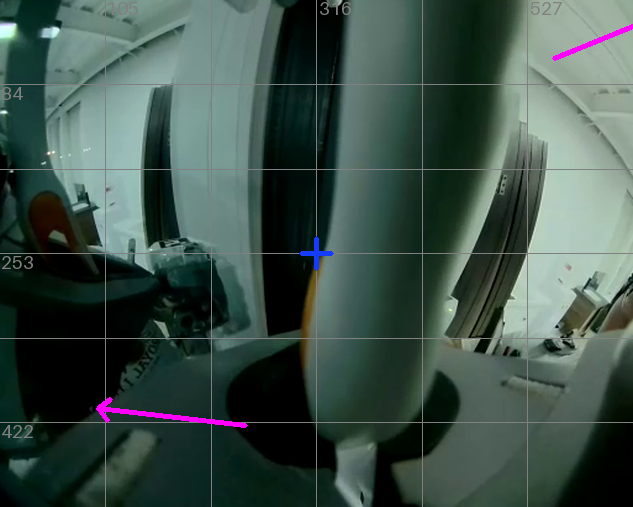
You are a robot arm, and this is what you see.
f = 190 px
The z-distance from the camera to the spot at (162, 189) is 60.5 centimeters.
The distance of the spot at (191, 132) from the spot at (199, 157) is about 5.6 centimeters.
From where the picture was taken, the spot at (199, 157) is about 32.7 centimeters away.
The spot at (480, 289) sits 59.5 centimeters from the camera.
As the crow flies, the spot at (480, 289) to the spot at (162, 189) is 132.0 centimeters.
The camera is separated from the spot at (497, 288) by 58.8 centimeters.
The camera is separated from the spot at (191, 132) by 30.7 centimeters.
